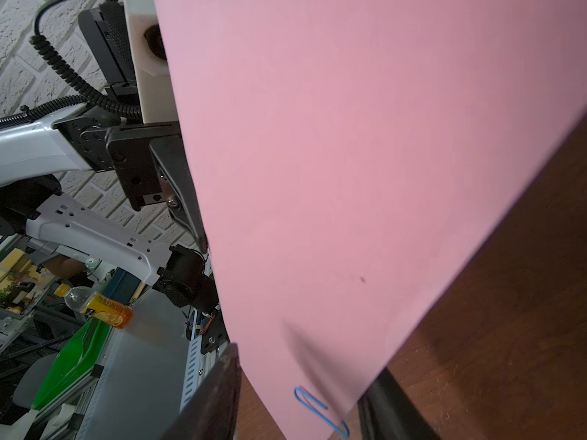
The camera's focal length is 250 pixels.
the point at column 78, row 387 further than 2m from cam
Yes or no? no
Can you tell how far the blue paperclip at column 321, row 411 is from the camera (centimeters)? 10.8cm
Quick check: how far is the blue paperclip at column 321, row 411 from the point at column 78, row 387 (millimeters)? 910mm
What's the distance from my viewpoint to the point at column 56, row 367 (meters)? 1.049m
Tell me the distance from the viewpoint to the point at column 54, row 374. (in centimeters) 102.1cm
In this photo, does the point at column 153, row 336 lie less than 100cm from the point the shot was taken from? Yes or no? yes
